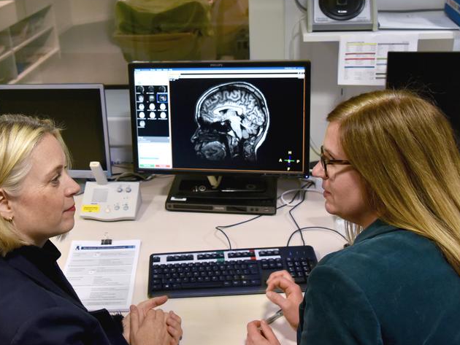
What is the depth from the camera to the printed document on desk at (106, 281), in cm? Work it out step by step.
Edge pixels: (63, 270), (136, 270)
Physical span across the line of sight ≈ 20.6 cm
Span in the image = 136 - 63 = 73 px
Focal length ≈ 560 px
Depth = focal length * physical span / span in the image = 560 * 20.6 / 73 = 158.0 cm
